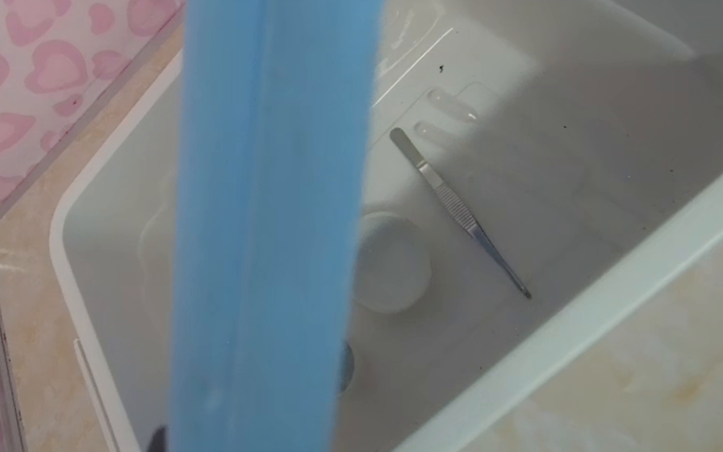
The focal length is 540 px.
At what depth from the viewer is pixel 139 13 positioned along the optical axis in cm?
54.7

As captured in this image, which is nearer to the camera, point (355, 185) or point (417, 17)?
point (355, 185)

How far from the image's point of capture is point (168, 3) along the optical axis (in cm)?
56.0

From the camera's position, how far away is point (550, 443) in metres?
0.38

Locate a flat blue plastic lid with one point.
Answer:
(277, 86)

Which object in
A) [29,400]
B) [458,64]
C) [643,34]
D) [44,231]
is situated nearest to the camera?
[643,34]

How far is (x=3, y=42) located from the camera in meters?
0.47

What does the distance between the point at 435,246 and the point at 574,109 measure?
0.12 m

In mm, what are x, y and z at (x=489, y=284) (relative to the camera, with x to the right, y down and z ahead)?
(75, 32, 395)

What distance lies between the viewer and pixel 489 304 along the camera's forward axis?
39.4 centimetres

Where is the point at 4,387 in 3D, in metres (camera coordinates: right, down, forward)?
(-0.408, 0.181, 0.568)

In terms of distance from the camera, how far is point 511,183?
1.323ft

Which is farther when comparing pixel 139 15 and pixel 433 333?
pixel 139 15

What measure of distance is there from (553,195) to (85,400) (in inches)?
17.12

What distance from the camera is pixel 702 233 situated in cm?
21.1

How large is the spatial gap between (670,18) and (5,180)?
0.67 meters

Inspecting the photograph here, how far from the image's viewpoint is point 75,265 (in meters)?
0.32

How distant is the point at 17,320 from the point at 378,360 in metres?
0.42
